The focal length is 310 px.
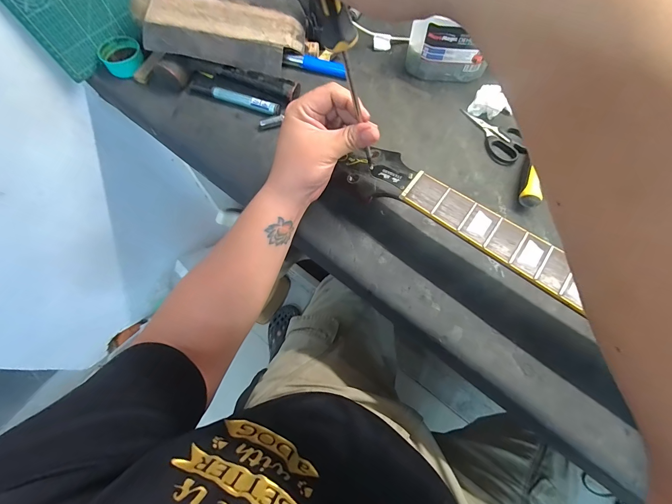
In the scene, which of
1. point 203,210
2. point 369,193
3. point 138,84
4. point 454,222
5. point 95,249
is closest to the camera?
point 454,222

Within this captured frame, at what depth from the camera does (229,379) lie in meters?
1.033

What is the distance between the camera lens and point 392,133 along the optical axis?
457 millimetres

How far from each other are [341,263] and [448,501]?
28.7 centimetres

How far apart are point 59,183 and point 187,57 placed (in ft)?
1.220

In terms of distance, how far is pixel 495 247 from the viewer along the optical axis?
1.079ft

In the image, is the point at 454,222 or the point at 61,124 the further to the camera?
the point at 61,124

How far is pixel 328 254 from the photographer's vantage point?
1.321 ft

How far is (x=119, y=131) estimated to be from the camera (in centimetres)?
59.3

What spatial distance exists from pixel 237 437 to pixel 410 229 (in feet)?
0.983

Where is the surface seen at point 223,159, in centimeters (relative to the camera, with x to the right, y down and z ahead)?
(-16.6, -13.7, 46.0)

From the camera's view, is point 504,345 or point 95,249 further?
point 95,249

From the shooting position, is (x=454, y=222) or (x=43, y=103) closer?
(x=454, y=222)

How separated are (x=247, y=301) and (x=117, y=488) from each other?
201 mm

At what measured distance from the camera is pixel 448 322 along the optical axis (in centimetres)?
36.8

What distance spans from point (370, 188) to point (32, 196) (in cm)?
62.8

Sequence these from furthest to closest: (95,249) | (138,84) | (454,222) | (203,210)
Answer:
1. (203,210)
2. (95,249)
3. (138,84)
4. (454,222)

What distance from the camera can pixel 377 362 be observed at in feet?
1.787

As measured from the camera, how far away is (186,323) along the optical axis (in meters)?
0.343

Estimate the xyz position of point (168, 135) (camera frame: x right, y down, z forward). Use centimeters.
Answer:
(-24.9, -17.4, 46.3)

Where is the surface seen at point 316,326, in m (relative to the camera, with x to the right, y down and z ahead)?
(-0.034, 0.135, 0.564)

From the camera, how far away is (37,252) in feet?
2.178

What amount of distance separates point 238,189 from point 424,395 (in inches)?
36.05
